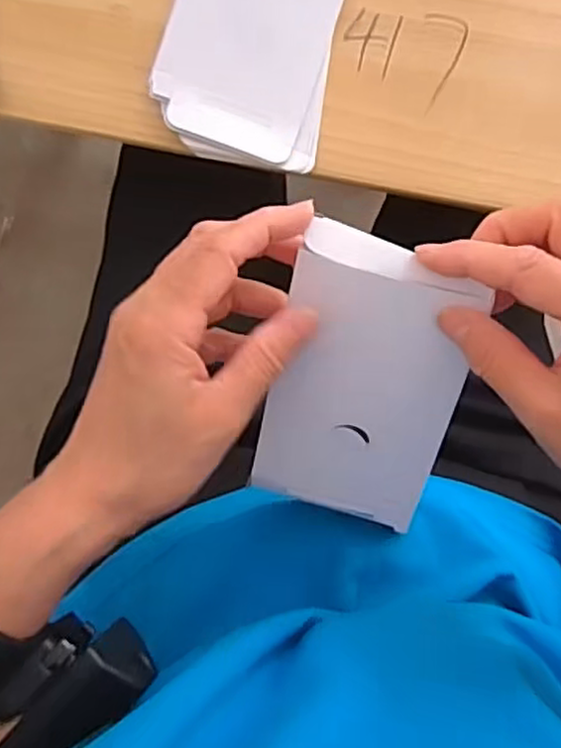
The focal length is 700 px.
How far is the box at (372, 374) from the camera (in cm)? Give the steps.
Endpoints: (405, 249), (319, 506)
Physical span: about 12.6 cm
Span in pixels = sqrt((405 - 319)^2 + (506 - 249)^2) = 271 px
Distance = focal length * physical span / span in pixels = 700 * 12.6 / 271 = 32.5 cm
